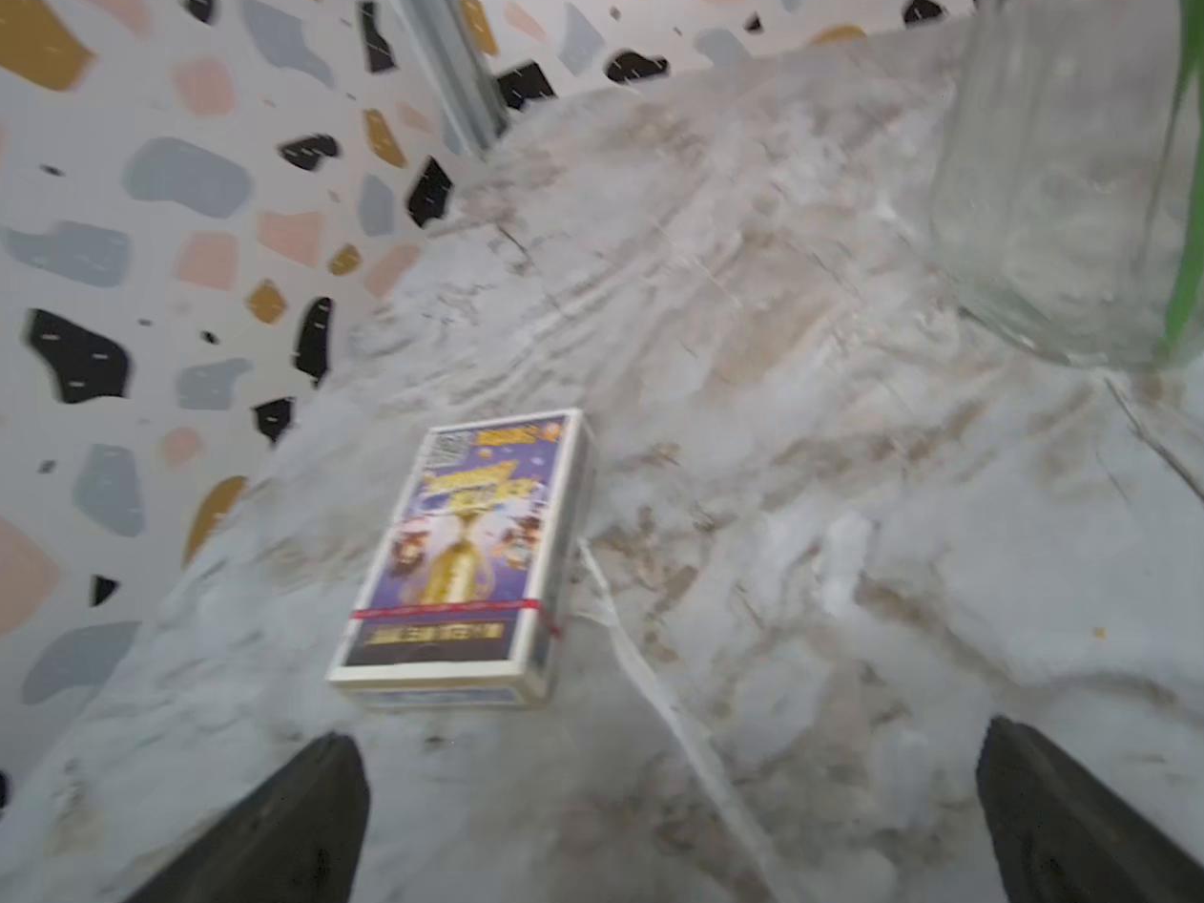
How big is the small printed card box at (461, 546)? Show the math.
True size ≈ 9.1 cm
Opposite edges: (436, 703), (482, 420)
Apparent size = √((482 − 436)² + (703 − 420)²) = 287 px
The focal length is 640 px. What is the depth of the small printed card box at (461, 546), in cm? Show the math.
Depth = focal length × true size / apparent size = 640 × 9.1 / 287 = 20.3 cm
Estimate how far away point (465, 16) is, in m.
0.46
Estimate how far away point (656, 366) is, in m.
0.26
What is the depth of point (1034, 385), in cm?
20.6
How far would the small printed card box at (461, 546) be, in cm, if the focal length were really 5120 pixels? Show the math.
Depth = focal length × true size / apparent size = 5120 × 9.1 / 287 = 162.3 cm
